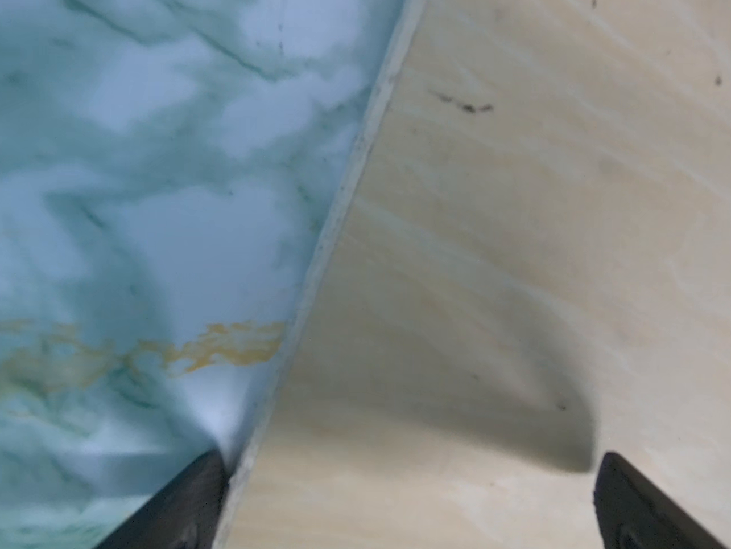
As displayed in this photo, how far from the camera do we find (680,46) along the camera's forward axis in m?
0.08

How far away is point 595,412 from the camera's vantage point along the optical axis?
0.11 m

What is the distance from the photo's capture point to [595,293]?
0.09 metres

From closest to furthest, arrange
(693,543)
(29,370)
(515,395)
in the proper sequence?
1. (693,543)
2. (29,370)
3. (515,395)

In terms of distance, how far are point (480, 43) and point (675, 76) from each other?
0.05 m

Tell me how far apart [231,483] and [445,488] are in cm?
6.0

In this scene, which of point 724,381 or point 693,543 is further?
point 724,381

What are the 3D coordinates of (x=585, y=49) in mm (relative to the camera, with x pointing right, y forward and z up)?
(47, 75, 45)

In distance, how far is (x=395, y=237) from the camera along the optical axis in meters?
0.08

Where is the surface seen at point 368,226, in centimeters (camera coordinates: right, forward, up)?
(0.1, 8.3, 1.0)

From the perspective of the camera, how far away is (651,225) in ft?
0.29

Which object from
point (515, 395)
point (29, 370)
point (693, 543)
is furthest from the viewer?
point (515, 395)

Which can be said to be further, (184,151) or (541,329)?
(541,329)

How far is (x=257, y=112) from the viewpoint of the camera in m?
0.07

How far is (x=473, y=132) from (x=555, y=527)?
0.411ft

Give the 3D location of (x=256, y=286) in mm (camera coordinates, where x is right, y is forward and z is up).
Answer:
(-23, 85, -2)

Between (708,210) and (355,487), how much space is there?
0.12 metres

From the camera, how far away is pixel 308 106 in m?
0.07

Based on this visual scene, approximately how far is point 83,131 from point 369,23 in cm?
5.4

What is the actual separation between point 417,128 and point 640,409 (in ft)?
0.34

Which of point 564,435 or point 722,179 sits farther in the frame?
point 564,435

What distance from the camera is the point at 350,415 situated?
0.10m

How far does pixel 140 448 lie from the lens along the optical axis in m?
0.09
